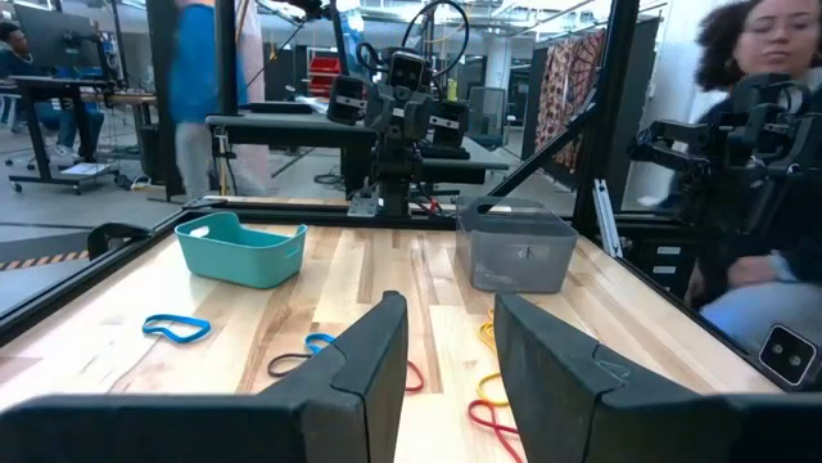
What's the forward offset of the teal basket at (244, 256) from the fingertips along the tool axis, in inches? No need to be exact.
14 in
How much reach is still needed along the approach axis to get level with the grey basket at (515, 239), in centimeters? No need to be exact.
38 cm
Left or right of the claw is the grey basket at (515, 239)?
right
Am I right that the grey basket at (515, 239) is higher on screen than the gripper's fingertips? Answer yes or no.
yes
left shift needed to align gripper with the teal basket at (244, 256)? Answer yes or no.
yes
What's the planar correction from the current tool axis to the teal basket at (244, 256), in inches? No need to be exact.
8 in to the left, then 5 in down
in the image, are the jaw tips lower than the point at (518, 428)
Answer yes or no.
no
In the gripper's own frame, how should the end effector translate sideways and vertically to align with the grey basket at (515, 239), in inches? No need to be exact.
4 in to the right, then 5 in down
